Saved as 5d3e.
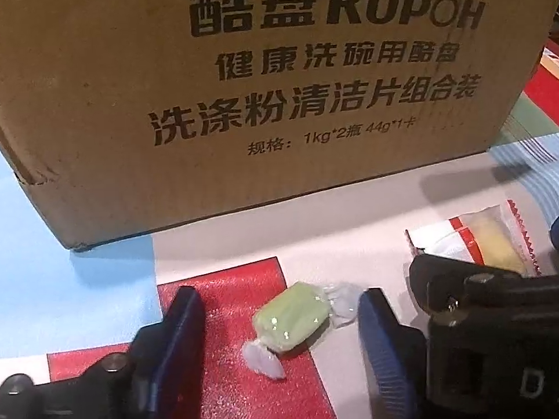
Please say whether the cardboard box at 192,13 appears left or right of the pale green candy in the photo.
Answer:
left
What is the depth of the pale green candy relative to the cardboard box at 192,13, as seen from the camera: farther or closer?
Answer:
farther
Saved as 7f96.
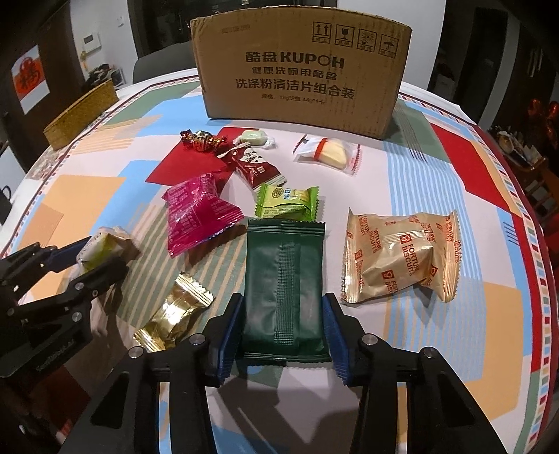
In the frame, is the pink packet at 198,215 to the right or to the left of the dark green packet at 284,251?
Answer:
left
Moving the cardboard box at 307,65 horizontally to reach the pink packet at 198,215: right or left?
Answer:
left
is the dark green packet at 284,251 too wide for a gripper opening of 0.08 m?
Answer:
no
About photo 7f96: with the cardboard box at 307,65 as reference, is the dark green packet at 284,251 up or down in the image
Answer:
down
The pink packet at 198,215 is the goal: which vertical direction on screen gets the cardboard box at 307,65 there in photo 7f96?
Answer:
down
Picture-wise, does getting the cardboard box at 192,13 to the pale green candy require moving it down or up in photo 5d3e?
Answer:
down
